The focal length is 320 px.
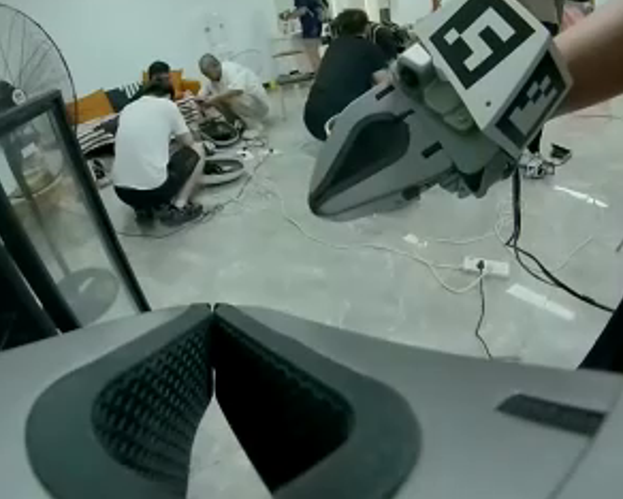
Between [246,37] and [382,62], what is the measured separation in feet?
8.039

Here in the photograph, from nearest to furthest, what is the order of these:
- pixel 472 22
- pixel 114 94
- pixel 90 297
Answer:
pixel 472 22, pixel 90 297, pixel 114 94

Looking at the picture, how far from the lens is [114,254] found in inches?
35.88

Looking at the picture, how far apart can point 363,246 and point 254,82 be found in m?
1.966

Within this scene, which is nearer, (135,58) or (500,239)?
(500,239)

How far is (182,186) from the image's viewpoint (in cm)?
182.5

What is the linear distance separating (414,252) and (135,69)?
3533mm

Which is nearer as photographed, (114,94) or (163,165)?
(163,165)

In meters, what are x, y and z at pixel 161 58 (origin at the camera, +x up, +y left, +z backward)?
(2.270, 1.743, -3.098)

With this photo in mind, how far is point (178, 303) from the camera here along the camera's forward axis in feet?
4.746

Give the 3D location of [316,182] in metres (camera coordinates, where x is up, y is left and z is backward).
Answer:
(0.052, -0.005, -0.256)

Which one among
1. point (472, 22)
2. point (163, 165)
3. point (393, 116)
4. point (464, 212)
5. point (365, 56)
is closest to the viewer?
point (472, 22)

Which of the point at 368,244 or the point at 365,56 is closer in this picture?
the point at 368,244

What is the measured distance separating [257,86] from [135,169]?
1.678 meters

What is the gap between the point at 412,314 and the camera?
1379 millimetres

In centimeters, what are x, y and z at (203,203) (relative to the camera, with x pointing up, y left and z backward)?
(28.7, 70.9, -207.0)

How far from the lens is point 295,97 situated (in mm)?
3624

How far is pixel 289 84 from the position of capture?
365.9 centimetres

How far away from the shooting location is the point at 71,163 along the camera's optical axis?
0.682 meters

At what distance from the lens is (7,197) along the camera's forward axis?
40.1 centimetres

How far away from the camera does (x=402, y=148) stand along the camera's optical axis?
0.760 ft

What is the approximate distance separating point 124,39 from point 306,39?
241.1 centimetres

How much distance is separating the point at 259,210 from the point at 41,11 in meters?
3.307
